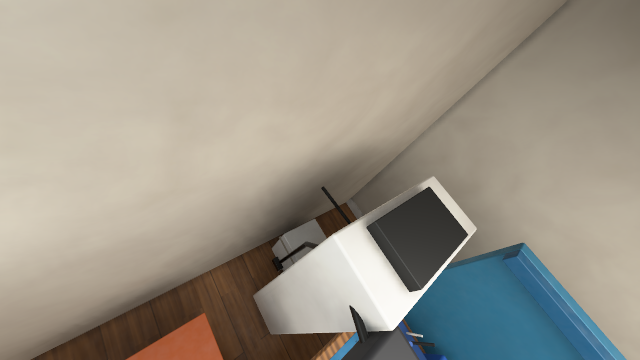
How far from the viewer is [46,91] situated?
332mm

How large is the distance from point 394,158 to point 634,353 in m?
1.898

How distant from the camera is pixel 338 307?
891mm

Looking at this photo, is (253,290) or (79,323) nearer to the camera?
(79,323)

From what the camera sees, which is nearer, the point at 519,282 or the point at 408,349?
the point at 408,349

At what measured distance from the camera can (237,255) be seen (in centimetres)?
203.2

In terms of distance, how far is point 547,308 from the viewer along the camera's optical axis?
862mm

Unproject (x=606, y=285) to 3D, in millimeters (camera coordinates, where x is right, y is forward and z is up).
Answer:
(1717, 1364, -632)

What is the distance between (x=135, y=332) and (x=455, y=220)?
2117mm

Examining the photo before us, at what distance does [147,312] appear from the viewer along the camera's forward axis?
1.628m

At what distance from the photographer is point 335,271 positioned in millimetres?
833

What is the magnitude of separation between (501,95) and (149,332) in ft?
9.383

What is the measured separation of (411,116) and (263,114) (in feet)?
3.472

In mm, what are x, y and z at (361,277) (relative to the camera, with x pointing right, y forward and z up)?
(135, 738, -316)

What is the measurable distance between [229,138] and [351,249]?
52.4cm

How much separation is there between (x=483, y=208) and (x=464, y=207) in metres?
0.131

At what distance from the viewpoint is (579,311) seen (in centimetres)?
86.4

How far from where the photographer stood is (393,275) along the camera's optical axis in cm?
79.0

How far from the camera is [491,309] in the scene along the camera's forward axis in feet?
3.552

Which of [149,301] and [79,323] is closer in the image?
[79,323]

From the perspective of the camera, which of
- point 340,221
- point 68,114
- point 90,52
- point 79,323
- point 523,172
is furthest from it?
point 340,221

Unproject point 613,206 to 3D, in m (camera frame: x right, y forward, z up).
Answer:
(1.619, 1.255, -0.146)

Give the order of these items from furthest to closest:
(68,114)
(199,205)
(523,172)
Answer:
(523,172) → (199,205) → (68,114)
